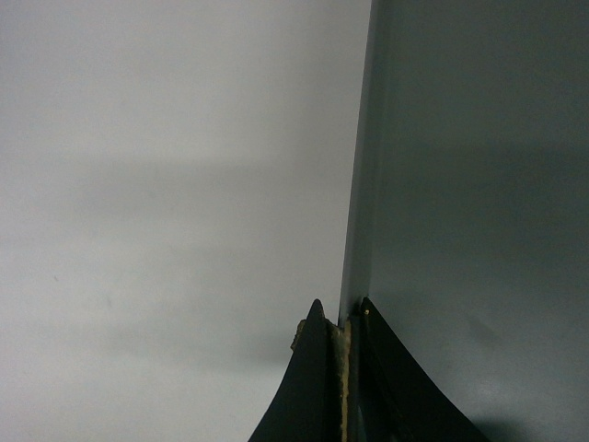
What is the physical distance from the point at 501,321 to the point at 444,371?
2.1cm

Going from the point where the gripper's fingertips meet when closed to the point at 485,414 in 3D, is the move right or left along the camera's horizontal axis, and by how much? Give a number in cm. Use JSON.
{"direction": "right", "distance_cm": 4.0}

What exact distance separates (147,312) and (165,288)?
0.01 metres

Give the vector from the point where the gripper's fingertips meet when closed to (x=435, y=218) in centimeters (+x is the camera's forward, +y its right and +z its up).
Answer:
(1.2, 3.2, 2.6)

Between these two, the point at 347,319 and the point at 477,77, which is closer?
the point at 347,319

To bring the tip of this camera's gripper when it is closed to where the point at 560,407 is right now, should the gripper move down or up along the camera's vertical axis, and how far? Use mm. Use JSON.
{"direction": "down", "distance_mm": 24}

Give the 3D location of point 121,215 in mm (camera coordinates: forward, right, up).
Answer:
(206, -101, 8)

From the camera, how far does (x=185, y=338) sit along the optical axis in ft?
0.63

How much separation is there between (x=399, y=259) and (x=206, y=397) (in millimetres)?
131

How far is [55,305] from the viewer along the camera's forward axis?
0.686 feet

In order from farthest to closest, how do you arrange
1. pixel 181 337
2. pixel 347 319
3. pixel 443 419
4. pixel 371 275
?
pixel 181 337 > pixel 371 275 > pixel 347 319 > pixel 443 419

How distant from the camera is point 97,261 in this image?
0.658ft

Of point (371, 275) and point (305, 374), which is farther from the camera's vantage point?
point (371, 275)

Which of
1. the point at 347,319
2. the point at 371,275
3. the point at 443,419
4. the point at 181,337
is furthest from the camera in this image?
the point at 181,337

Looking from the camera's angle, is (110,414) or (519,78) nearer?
(519,78)

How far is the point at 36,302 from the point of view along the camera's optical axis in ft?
0.69

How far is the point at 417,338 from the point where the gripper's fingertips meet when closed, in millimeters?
26

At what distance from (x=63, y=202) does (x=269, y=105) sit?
0.422 feet

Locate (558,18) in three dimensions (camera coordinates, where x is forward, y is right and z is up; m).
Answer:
(0.122, 0.084, 0.070)

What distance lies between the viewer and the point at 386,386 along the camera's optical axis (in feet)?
0.23

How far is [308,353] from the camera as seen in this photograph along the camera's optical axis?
7.6cm

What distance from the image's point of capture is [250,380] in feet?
0.60

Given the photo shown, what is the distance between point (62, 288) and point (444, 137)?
0.20 meters

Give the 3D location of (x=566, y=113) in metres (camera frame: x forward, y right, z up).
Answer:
(0.116, 0.083, 0.037)

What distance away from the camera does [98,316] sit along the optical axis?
193 millimetres

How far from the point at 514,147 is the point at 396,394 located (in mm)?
88

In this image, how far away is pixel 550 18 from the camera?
122mm
